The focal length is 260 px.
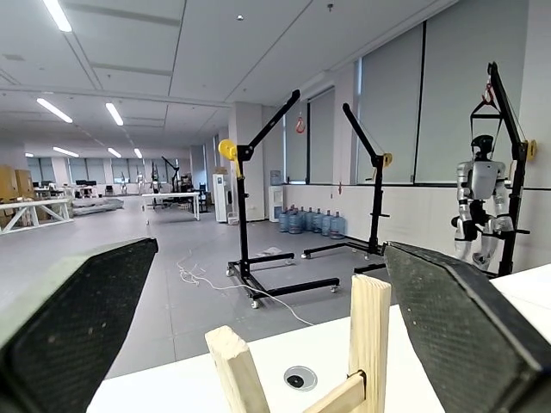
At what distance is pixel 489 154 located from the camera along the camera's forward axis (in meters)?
1.869

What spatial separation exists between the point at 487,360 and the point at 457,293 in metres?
0.014

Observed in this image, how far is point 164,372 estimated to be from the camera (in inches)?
18.50

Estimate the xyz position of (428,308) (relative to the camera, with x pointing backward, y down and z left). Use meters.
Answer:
(-0.071, 0.023, -0.041)

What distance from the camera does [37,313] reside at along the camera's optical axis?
0.048 metres

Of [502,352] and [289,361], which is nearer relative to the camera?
[502,352]

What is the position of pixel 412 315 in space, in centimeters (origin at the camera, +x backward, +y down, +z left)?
(-7.9, 2.7, -4.1)

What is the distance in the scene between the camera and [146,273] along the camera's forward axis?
0.094 m

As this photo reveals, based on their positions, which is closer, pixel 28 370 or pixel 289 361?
pixel 28 370

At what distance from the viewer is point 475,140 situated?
177.8 centimetres

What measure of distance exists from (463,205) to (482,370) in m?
2.219

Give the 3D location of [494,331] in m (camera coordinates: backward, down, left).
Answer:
(-0.049, 0.020, -0.042)

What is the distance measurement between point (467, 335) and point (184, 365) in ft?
1.751

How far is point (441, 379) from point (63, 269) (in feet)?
0.312

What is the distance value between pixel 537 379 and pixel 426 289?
0.104 ft

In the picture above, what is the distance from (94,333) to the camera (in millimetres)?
64

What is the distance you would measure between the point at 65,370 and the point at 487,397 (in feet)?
0.275

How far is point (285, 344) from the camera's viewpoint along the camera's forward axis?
0.539 m

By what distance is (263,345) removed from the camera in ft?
1.762

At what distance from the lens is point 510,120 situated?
1809 mm

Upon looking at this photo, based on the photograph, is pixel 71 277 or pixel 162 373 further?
pixel 162 373
